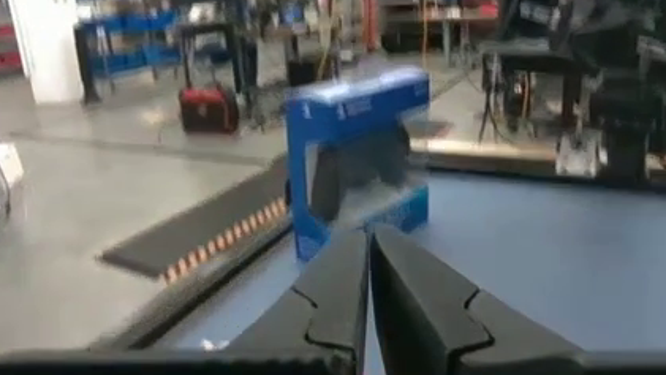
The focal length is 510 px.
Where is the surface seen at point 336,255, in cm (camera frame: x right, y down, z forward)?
(0.0, 1.1, 8.9)

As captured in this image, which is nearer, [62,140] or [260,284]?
[260,284]

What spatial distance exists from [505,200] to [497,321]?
71.4cm

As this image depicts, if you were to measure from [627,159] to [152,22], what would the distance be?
5630mm

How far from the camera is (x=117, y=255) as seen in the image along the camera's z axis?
9.425ft

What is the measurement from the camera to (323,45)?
5.045 meters

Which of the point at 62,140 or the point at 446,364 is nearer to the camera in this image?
the point at 446,364

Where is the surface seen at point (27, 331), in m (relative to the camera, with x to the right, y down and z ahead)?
(-1.379, 0.648, 2.309)

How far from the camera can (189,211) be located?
336.4 cm

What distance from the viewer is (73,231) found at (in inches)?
126.43

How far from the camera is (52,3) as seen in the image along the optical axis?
17.708ft

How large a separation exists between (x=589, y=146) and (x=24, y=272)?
9.685ft

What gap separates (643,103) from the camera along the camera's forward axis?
0.649 metres

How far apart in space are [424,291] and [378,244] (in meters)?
0.021

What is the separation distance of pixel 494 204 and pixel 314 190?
11.74 inches

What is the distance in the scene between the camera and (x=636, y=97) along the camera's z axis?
2.121ft

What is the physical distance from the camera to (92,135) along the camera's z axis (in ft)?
16.630

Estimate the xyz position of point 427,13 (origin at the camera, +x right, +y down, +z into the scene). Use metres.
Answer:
(0.919, -1.692, 4.894)

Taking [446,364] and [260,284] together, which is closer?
[446,364]

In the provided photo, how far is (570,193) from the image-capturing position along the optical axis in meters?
0.740

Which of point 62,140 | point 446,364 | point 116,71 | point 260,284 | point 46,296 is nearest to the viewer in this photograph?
point 446,364

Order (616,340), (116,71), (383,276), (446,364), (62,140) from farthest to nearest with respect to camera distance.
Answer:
(116,71) → (62,140) → (616,340) → (383,276) → (446,364)

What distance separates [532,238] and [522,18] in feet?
0.850
